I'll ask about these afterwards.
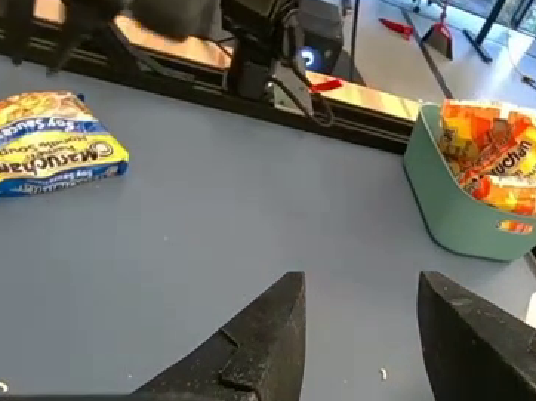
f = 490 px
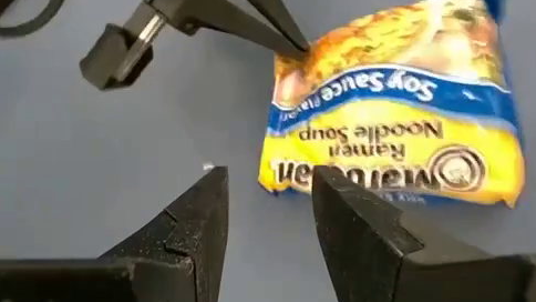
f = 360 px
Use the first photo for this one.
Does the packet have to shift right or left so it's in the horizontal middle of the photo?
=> right
